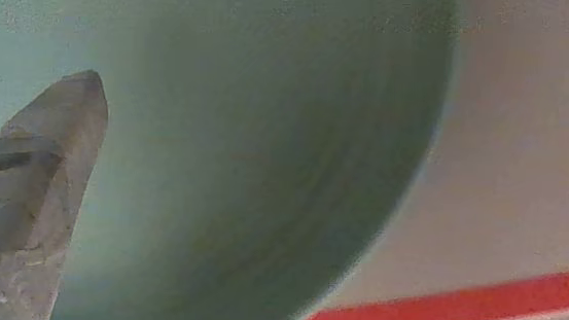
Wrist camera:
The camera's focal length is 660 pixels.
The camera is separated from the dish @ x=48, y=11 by 17.4 centimeters.
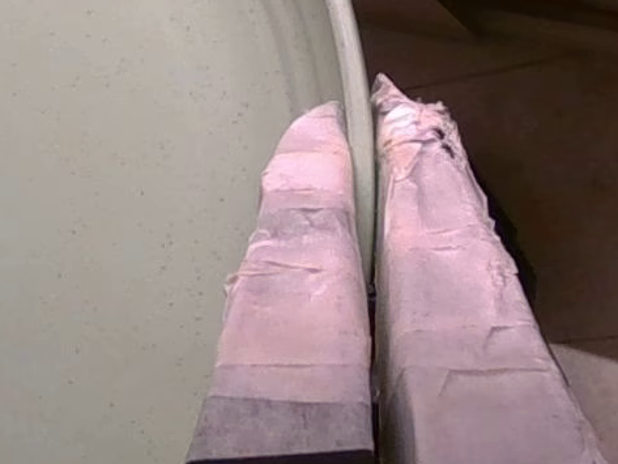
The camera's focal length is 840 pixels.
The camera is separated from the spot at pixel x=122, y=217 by 17.2 centimeters.
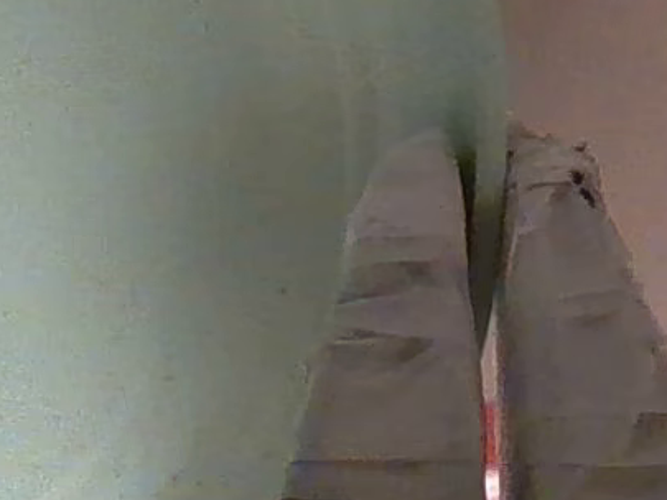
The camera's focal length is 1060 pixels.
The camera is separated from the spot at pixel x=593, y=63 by 15.2 centimeters.
